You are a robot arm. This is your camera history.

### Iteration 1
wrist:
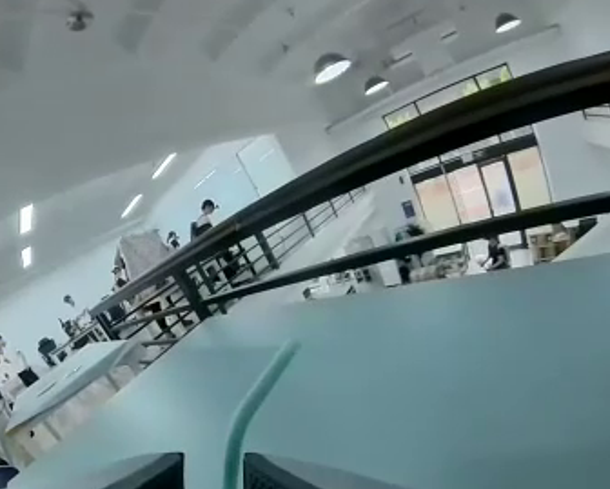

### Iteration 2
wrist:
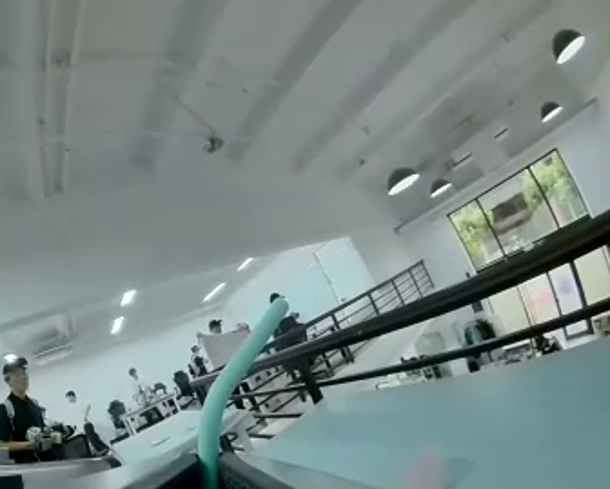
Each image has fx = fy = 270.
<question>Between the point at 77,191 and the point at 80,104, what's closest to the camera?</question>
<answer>The point at 80,104.</answer>
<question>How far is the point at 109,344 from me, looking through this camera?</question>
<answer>That's 4842mm.</answer>
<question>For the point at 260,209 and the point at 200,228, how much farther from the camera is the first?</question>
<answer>The point at 260,209 sits 1010mm further back.</answer>
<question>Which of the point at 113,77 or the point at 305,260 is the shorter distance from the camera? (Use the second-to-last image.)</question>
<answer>The point at 113,77 is in front.</answer>
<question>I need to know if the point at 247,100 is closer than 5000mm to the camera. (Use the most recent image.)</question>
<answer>Yes</answer>
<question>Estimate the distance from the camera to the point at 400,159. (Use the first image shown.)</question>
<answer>Looks like 583mm.</answer>
